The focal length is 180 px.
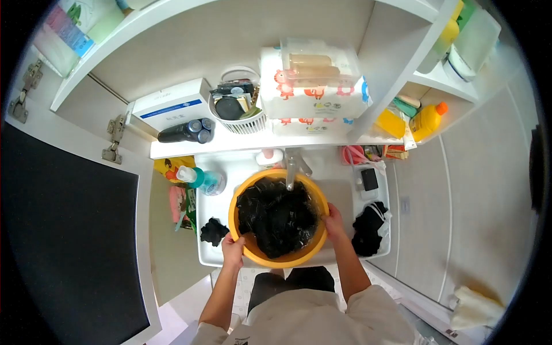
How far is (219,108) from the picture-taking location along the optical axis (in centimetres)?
31.9

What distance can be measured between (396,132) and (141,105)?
56.7 cm

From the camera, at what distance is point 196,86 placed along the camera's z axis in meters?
0.284

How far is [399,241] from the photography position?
533 millimetres

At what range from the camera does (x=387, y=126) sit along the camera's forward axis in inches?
12.77

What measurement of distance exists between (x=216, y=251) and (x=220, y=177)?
316 millimetres

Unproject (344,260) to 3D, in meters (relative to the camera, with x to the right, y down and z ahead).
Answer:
(0.216, 0.272, 0.444)

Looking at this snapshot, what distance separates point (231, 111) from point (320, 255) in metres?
0.648

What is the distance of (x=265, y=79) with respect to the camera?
8.31 inches

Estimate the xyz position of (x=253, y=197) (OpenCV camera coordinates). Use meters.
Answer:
(-0.061, 0.100, 0.609)

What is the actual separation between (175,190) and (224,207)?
480 mm

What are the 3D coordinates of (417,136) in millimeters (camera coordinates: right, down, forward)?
(343, -75, 308)

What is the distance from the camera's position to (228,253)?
486mm

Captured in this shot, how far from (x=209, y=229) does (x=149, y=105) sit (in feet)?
1.752

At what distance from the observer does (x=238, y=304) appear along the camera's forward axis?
1235 mm

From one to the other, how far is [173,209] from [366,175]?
3.424ft

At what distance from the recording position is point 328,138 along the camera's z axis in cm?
36.2

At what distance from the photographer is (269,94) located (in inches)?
8.38
